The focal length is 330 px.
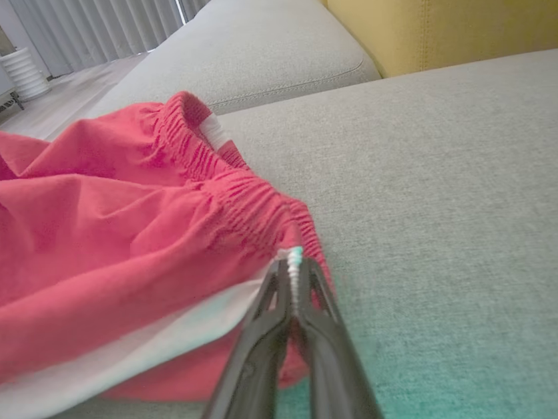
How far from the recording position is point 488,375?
10.1 centimetres

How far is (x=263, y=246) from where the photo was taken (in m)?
0.118

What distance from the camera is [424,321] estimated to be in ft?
0.391

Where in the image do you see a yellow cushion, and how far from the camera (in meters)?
(464,9), 0.413 meters

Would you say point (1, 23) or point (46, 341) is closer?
point (46, 341)

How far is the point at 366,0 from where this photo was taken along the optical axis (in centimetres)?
63.5

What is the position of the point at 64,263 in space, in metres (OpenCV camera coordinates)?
(-0.095, 0.024, 0.147)

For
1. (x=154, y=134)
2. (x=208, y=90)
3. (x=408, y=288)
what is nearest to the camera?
(x=408, y=288)

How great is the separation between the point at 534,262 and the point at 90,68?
163.68 inches

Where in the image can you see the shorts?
(143,236)

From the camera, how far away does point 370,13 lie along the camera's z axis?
24.25 inches

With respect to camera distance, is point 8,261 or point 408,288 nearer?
point 408,288

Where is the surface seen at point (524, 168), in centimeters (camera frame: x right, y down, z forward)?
(13.0, -2.2, 17.1)

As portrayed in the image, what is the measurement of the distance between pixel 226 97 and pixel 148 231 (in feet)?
1.496

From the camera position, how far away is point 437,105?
25.1 centimetres

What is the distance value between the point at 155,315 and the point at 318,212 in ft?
0.318

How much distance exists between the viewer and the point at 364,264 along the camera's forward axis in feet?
0.475

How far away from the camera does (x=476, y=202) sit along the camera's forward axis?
0.521 ft
